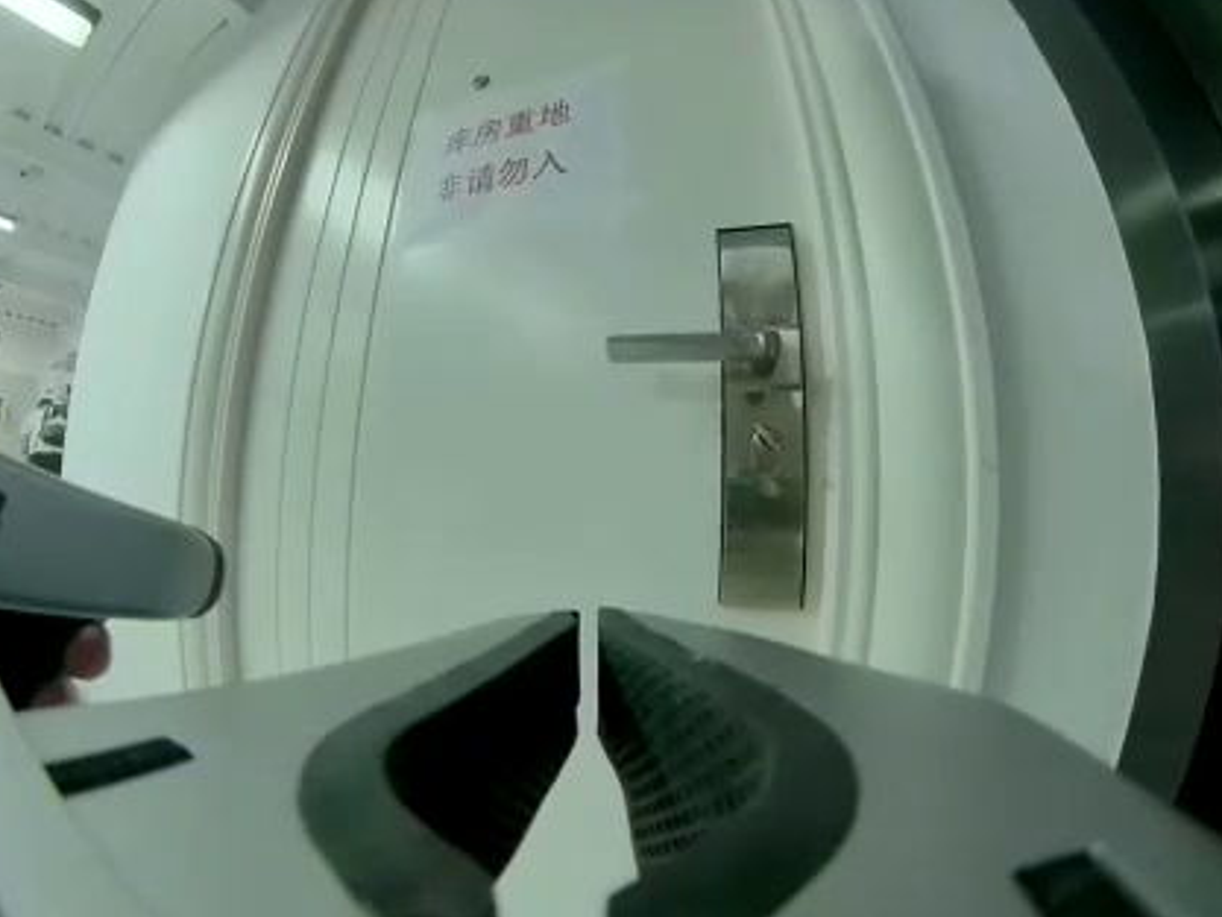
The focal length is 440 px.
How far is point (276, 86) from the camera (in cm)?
72.7
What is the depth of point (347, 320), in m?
0.567
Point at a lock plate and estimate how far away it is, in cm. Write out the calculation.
Location: (754, 423)
Edge pixels: (722, 417), (804, 417)
Span in pixels = 804 - 722 = 82 px
True span ≈ 6.8 cm
Distance = focal length * true span / span in pixels = 440 * 6.8 / 82 = 36.5 cm
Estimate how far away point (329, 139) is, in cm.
67.4
